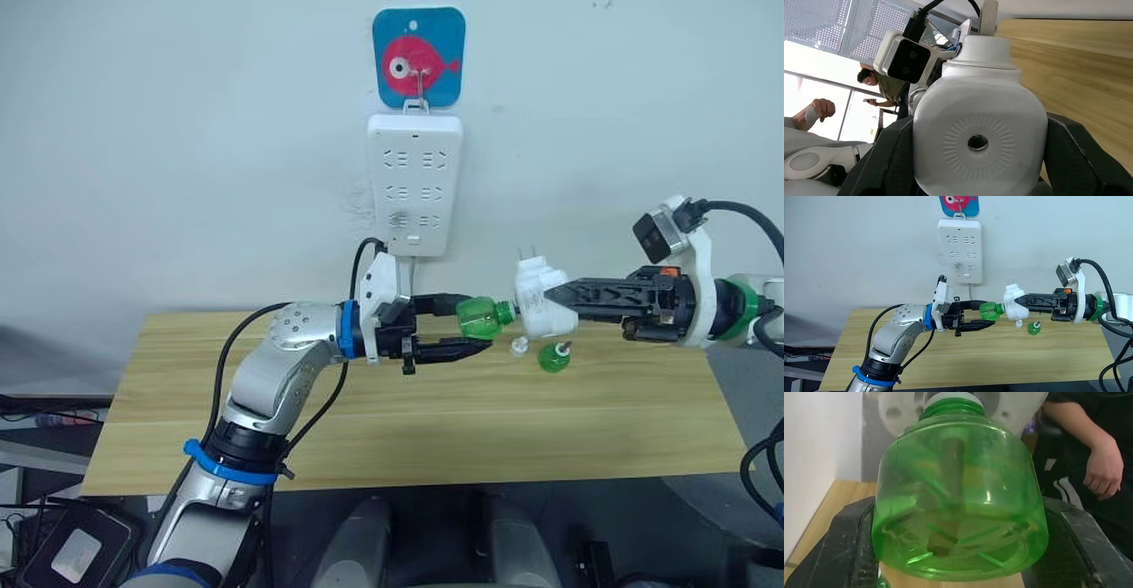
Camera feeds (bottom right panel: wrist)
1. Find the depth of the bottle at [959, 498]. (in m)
0.072 m.
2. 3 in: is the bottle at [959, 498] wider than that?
Nope.
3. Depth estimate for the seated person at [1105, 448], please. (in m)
0.876 m.
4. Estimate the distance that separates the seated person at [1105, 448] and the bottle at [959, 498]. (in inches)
36.9 in.
